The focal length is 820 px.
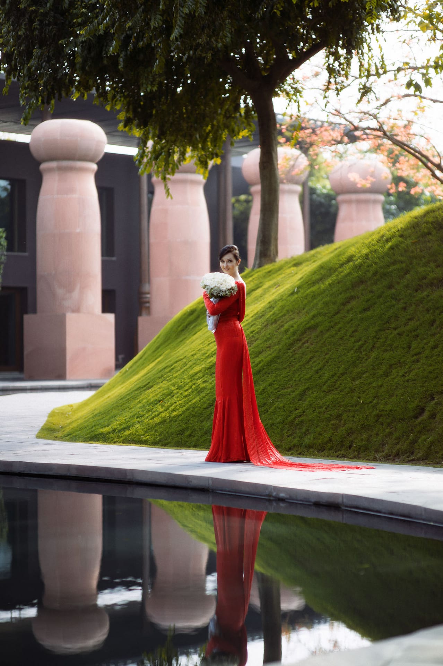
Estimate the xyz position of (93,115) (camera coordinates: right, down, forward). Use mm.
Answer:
(-4803, -8157, 30875)

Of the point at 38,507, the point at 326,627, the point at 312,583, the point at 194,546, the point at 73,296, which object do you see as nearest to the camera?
the point at 326,627

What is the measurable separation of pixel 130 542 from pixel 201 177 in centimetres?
2494

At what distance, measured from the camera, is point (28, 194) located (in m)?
31.8

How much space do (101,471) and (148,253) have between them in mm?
26904

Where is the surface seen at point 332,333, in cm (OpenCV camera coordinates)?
(155, 1, 1154)

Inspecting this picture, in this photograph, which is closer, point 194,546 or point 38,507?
point 194,546

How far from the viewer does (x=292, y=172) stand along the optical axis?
24641 mm

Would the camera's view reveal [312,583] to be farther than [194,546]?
No

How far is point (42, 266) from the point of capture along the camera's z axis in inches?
1049

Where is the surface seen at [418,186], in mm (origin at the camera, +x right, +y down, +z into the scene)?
(5474, -4051, 22828)

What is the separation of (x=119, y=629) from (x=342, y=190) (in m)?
29.7

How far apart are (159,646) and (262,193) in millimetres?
13351

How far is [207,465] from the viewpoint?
8.47 metres

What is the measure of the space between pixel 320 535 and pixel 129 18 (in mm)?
9976

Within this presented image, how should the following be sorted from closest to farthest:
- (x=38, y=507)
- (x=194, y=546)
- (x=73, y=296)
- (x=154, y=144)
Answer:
(x=194, y=546) → (x=38, y=507) → (x=154, y=144) → (x=73, y=296)

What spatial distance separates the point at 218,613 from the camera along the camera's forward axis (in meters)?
3.94

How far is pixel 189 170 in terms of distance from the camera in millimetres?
28562

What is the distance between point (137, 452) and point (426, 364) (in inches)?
145

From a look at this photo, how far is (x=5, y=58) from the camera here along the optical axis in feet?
50.6

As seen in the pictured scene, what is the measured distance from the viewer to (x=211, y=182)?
3659 centimetres

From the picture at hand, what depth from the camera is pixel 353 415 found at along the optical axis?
9.89 m
